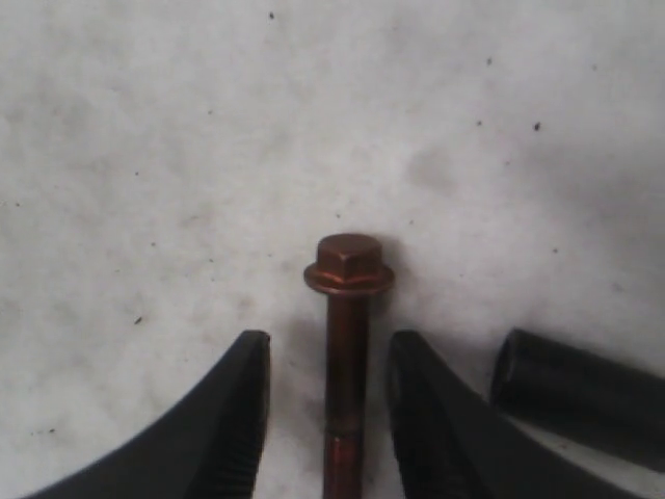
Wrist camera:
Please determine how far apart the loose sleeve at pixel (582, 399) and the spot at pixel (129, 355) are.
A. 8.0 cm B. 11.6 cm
B
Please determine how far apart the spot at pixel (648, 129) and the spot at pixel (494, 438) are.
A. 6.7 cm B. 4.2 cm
A
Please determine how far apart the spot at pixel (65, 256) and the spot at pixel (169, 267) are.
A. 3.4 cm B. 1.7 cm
A
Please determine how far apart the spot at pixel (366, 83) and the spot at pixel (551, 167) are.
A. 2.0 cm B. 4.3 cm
B
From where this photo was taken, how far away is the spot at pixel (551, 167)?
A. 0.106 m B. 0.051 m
A
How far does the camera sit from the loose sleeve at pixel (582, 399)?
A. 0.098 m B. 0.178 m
A
